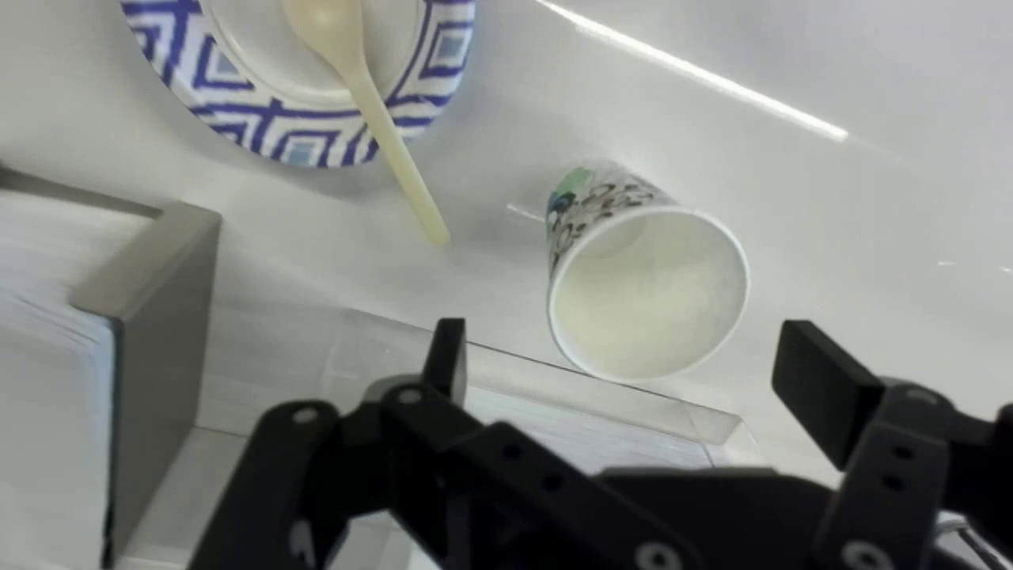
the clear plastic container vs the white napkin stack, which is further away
The clear plastic container.
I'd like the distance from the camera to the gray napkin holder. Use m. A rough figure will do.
0.26m.
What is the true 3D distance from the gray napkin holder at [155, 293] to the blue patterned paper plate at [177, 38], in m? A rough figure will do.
0.12m.
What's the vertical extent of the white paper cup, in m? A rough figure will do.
0.11m.
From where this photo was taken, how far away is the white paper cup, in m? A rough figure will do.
0.30m.
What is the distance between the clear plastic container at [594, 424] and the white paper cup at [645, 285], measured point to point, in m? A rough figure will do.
0.15m.
